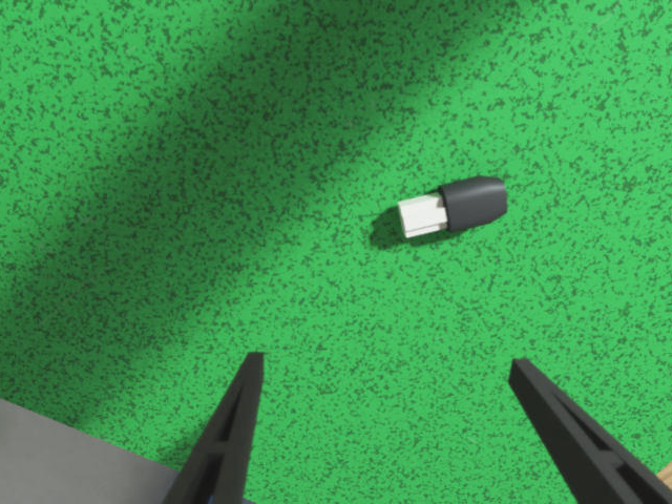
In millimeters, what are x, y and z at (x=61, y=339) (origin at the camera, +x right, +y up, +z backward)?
(-116, -37, -186)

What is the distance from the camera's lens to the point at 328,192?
0.547 ft

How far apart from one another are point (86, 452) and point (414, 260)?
4.488ft

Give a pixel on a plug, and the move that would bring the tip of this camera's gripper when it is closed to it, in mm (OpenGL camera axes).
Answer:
(455, 206), offset (30, 40, -62)

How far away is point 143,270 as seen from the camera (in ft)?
0.575

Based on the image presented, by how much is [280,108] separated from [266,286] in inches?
2.68

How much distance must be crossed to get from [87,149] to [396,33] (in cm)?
11.4

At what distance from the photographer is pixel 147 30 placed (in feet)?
0.474

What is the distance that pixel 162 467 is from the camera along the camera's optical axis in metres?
1.239

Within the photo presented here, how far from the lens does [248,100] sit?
0.504 feet

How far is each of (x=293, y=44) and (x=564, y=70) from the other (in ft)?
0.297

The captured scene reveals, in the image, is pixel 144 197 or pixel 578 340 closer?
pixel 144 197

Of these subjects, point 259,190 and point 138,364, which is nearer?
point 259,190

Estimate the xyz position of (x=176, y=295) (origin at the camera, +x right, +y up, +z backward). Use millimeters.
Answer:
(-65, -17, -180)

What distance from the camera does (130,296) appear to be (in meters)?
0.179

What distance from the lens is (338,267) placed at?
7.00 inches

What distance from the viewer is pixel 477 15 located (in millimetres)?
147
